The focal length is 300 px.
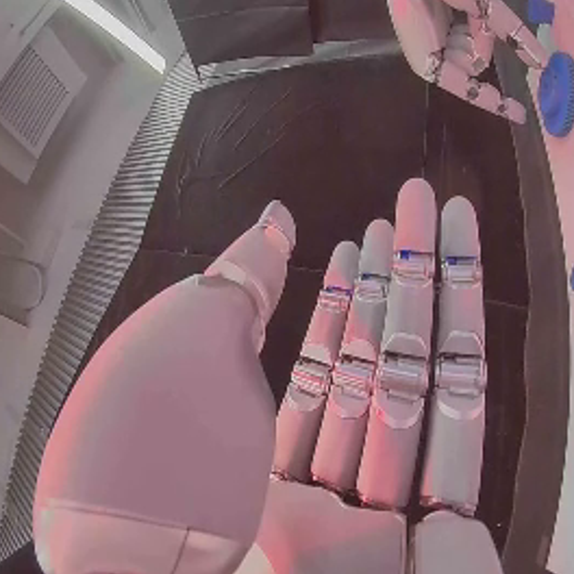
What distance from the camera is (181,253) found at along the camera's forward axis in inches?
39.53

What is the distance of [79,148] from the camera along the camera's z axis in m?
1.49

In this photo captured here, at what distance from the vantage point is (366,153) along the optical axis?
0.87m

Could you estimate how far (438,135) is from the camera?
80.4 centimetres

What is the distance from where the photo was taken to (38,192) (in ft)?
4.36

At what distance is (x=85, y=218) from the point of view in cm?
144.9

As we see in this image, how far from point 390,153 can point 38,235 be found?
1.79 metres

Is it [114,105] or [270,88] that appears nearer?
[270,88]

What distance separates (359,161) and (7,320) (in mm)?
1794

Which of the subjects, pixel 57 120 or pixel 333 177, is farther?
pixel 57 120

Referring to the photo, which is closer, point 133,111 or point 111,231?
point 111,231

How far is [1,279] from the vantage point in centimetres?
116.4

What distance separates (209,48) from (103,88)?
1.01 m

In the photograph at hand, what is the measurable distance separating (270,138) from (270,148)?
0.05 metres

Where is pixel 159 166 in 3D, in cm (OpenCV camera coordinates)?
(-59.9, -47.5, 129.2)

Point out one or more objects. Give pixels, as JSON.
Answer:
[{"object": "gear", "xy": [557, 96]}]

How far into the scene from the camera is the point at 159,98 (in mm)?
1613

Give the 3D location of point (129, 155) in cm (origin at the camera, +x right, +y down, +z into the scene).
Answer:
(-88.9, -62.4, 148.6)
